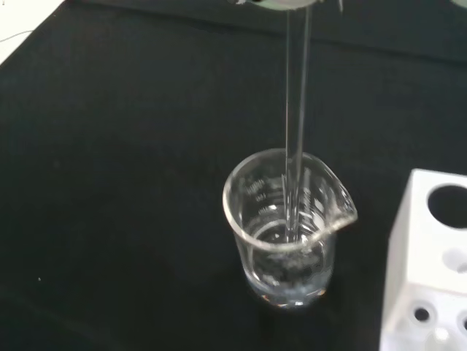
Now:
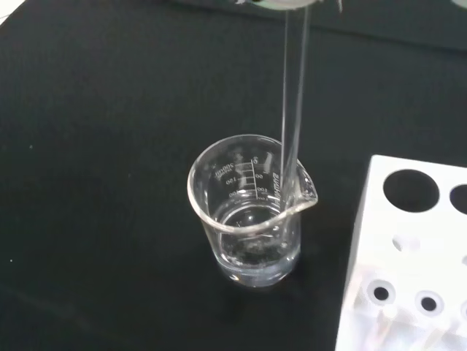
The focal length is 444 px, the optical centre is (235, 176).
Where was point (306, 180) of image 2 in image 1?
[343, 193]
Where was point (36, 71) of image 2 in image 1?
[59, 88]
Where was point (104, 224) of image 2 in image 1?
[130, 242]
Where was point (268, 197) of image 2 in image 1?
[299, 213]
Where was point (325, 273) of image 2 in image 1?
[362, 294]
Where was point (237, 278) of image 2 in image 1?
[269, 299]
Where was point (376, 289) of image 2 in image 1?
[417, 310]
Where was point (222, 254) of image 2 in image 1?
[253, 273]
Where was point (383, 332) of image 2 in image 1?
out of view
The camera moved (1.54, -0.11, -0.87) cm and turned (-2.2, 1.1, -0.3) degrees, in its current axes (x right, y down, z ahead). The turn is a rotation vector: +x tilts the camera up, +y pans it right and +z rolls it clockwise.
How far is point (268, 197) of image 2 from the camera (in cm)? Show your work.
Same point in image 1: (299, 213)
Lens distortion: small
Without the rotation = (299, 213) rotated by (2.2, -1.1, 0.3) degrees = (290, 196)
Shift in x = 290 - 268 = 22 px
Pixels from centre = 290 - 235 = 55 px
Depth = (focal length * move right - pixels from centre * move ahead) / shift = (444 * 1.54 - 55 * (-0.87)) / 22 = (683.76 - (-47.85)) / 22 = 731.61 / 22 = 33.3 cm
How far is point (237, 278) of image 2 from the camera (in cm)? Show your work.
Same point in image 1: (269, 299)
Lens distortion: small
Without the rotation = (269, 299) rotated by (2.2, -1.1, 0.3) degrees = (260, 281)
Shift in x = 260 - 237 = 23 px
Pixels from centre = 260 - 235 = 25 px
Depth = (focal length * move right - pixels from centre * move ahead) / shift = (444 * 1.54 - 25 * (-0.87)) / 23 = (683.76 - (-21.75)) / 23 = 705.51 / 23 = 30.7 cm
